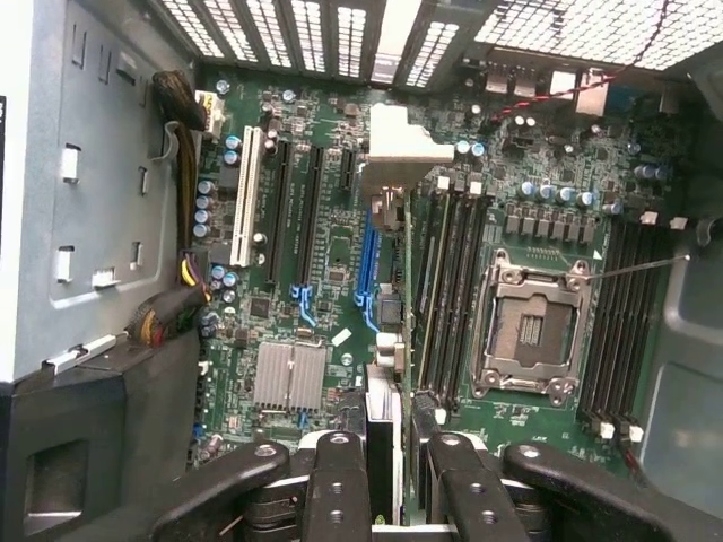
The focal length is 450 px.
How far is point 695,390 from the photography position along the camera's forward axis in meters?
0.272

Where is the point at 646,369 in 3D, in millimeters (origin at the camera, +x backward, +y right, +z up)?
(-306, 199, -65)

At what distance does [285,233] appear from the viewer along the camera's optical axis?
288mm

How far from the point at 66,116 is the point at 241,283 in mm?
147

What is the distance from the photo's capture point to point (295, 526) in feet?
0.316

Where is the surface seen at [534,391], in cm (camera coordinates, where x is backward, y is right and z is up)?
(-30.2, 11.9, -7.8)

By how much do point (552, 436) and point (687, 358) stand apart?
3.91 inches

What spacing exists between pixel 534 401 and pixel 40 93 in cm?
31.5

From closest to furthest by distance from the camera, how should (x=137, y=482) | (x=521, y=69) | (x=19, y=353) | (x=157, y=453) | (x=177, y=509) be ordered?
(x=177, y=509), (x=19, y=353), (x=137, y=482), (x=157, y=453), (x=521, y=69)

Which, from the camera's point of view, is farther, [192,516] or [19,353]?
[19,353]

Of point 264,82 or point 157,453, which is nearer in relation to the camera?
point 157,453

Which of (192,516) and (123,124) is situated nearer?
(192,516)

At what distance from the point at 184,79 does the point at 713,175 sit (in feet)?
1.038

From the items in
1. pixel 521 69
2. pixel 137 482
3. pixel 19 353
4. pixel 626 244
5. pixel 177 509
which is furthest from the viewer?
pixel 626 244

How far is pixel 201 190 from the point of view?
277 mm

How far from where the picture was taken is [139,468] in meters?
0.200

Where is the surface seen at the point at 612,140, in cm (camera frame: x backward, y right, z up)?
(-29.3, 16.8, 9.0)

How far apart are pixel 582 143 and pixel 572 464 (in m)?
0.253

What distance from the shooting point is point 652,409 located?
304mm

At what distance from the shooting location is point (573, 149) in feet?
0.953

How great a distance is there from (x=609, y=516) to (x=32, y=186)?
18.7 centimetres

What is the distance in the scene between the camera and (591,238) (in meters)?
0.293

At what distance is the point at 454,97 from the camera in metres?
0.285
